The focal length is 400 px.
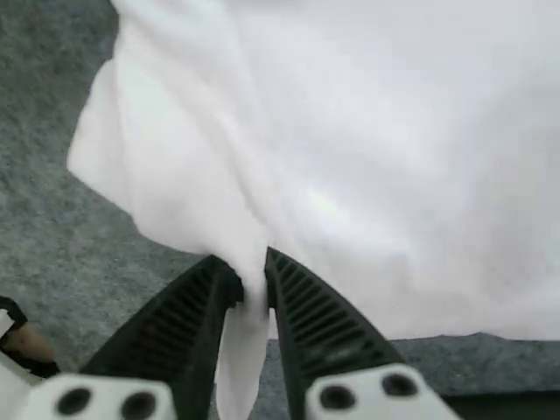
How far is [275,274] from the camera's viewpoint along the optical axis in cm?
11.6

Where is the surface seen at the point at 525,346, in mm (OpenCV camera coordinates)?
(117, 66, 186)

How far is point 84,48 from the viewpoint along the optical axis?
135mm

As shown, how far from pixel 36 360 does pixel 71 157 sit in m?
0.133

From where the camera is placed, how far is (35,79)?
0.142m

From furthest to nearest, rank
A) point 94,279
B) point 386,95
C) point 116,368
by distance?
point 94,279
point 386,95
point 116,368

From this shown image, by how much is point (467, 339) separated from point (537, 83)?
118 mm

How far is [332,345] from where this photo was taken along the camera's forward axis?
8.9 centimetres

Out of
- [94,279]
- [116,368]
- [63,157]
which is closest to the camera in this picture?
[116,368]

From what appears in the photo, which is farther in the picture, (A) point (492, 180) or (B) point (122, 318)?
(B) point (122, 318)

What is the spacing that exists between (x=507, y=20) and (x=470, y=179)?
0.168 feet

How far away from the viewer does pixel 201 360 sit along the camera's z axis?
3.52 inches

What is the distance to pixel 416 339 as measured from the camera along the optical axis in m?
0.189

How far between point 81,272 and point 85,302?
0.061 ft

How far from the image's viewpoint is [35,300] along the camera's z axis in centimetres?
19.7

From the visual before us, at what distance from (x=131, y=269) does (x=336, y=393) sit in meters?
0.131

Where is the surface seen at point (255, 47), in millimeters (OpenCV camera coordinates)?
(-6, -49, 123)

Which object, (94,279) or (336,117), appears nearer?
(336,117)

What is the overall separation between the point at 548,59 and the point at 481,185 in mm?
44

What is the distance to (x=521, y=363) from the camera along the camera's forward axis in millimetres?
192

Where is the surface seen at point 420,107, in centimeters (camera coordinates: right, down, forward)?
(4.7, -3.2, 13.1)

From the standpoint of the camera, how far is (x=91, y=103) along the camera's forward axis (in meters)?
0.142

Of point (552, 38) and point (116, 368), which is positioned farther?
point (552, 38)
